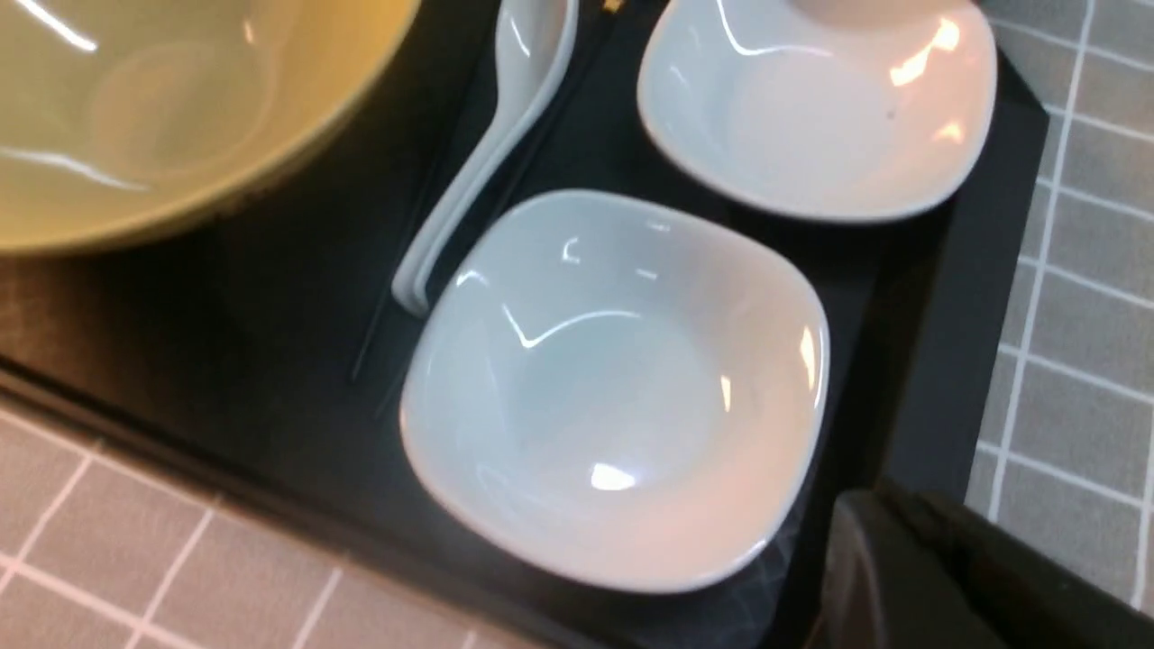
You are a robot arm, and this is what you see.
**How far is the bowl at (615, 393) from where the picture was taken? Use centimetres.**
approximately 29.4 cm

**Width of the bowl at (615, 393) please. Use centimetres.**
approximately 13.1 cm

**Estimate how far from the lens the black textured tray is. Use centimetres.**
approximately 30.3 cm

